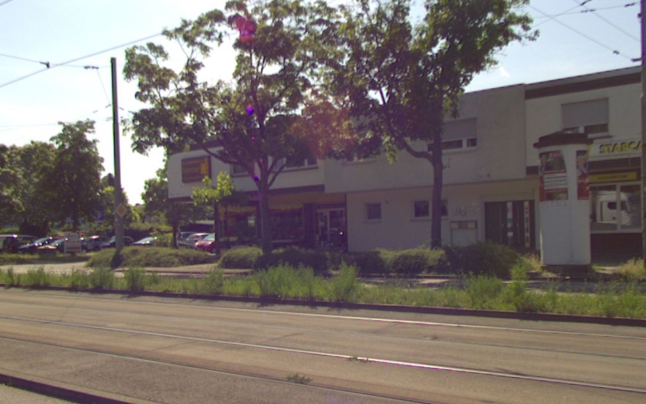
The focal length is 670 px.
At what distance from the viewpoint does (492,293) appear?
12.1 meters

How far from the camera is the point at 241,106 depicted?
990 inches

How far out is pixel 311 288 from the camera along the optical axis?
13.2 meters

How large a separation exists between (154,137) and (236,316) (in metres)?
16.4

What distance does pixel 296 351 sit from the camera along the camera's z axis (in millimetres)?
8473

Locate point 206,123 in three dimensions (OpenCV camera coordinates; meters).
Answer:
(-4.87, -3.18, 27.71)

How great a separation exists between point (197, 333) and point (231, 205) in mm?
25308

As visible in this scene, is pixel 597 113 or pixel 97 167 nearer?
pixel 597 113

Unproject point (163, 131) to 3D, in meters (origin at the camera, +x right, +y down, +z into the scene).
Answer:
(-7.55, -3.24, 31.24)

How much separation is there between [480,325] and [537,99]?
65.1 feet

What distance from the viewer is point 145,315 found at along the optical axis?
497 inches

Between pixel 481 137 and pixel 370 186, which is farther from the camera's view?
pixel 370 186

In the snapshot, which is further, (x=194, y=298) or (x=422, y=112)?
(x=422, y=112)

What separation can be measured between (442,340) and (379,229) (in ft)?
83.7

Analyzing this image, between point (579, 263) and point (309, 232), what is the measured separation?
1875 centimetres

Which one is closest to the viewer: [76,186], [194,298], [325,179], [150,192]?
[194,298]

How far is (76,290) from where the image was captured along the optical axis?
693 inches

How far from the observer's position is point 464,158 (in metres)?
29.9

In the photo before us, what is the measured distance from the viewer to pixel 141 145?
2651 centimetres

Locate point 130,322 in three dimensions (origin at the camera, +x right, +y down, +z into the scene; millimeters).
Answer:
(-3398, 2059, 11420)

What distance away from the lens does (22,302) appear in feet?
51.9

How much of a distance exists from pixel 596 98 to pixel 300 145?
11.4 meters

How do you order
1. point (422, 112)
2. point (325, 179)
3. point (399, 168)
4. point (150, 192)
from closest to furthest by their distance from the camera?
1. point (422, 112)
2. point (399, 168)
3. point (325, 179)
4. point (150, 192)
